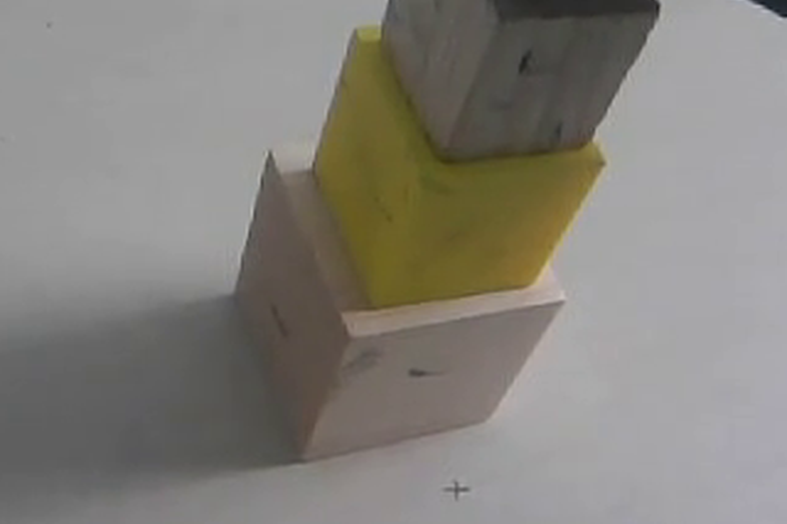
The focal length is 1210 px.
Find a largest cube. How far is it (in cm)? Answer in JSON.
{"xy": [365, 377], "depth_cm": 39.6}
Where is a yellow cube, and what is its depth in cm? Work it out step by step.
Position in the image: (436, 230)
Edges: (323, 139), (549, 259)
Span in the image = sqrt((549 - 323)^2 + (259 - 139)^2) = 256 px
Real span: about 8.1 cm
Depth = focal length * real span / span in the image = 1210 * 8.1 / 256 = 38.3 cm
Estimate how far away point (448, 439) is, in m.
0.46
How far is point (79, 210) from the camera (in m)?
0.47
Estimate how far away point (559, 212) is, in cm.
36.7
